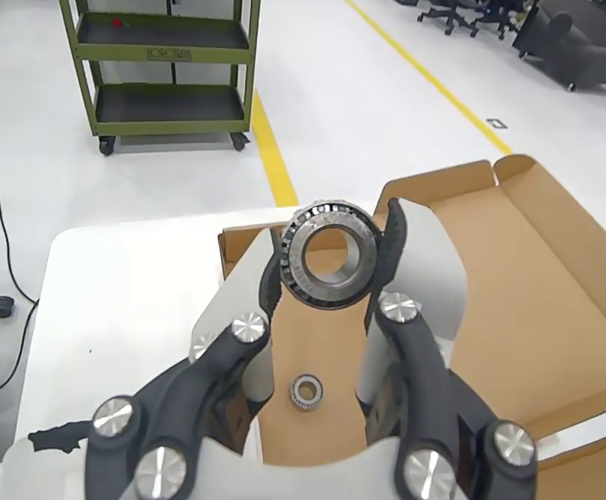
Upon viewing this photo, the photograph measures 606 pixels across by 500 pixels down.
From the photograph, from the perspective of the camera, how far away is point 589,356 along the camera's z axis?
37.4 cm

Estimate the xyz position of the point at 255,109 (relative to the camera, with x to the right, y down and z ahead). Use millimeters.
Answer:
(-255, -725, 1813)

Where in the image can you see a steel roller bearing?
[329, 264]

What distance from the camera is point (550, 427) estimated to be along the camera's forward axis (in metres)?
0.306

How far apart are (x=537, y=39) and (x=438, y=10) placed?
3.408ft

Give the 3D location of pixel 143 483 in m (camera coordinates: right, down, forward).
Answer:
(-0.026, 0.037, 0.058)

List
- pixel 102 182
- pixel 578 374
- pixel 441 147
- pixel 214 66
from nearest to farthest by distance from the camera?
pixel 578 374 → pixel 102 182 → pixel 214 66 → pixel 441 147

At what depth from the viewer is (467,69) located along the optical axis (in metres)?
2.640

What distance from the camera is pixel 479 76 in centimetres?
259.2

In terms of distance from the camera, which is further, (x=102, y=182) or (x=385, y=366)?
(x=102, y=182)

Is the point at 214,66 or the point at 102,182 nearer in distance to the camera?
the point at 102,182

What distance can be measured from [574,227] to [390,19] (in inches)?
132.34

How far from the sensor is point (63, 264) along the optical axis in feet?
1.598

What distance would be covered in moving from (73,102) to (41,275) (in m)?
1.007

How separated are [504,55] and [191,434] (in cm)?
389.3

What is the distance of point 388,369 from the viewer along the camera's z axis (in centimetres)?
8.6

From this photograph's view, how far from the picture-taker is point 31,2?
90.15 inches

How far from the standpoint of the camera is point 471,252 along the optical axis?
1.523 feet
